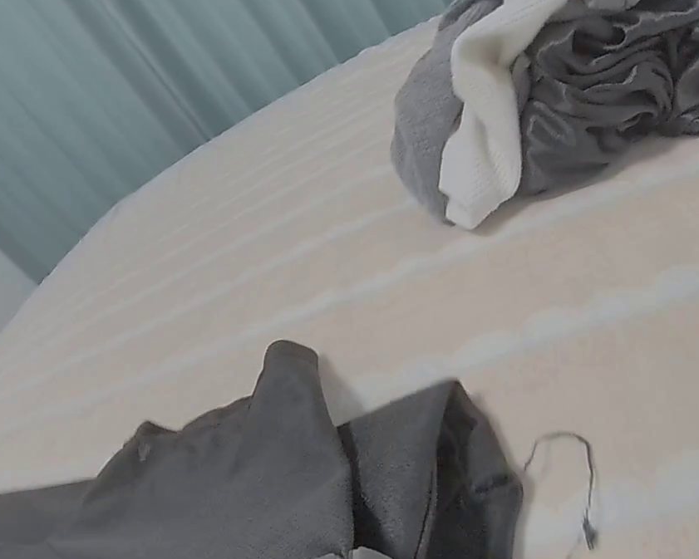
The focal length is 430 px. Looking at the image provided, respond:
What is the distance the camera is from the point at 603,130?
0.207 metres

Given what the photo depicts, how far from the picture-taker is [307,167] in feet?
1.617

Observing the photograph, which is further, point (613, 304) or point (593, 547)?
point (613, 304)

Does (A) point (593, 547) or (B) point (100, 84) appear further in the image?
(B) point (100, 84)

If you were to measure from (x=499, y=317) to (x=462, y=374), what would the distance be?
0.033m

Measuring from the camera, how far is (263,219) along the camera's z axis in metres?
0.436

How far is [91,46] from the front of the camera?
1467mm

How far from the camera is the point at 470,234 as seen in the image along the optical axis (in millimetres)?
245

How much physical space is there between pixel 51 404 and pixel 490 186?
0.464m

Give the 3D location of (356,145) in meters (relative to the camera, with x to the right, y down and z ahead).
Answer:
(0.008, -0.143, 0.458)

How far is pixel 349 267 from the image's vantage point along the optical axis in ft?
0.925

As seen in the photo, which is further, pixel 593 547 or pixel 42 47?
pixel 42 47

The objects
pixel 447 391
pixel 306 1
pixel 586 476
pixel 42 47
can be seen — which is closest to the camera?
pixel 586 476

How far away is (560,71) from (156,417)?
1.037 ft

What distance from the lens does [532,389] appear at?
15.2 cm

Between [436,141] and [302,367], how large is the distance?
0.147m

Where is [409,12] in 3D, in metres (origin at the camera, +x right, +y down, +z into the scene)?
(0.194, -0.861, 1.289)

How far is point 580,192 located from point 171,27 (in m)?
1.655

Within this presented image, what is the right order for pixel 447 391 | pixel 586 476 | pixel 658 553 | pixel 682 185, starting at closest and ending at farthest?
pixel 658 553, pixel 586 476, pixel 447 391, pixel 682 185

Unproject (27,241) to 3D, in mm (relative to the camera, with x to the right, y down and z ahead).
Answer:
(-1853, -270, 2134)

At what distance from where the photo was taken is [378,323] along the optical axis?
0.225 metres

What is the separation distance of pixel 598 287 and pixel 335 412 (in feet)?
0.424

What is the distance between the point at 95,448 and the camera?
0.898 feet
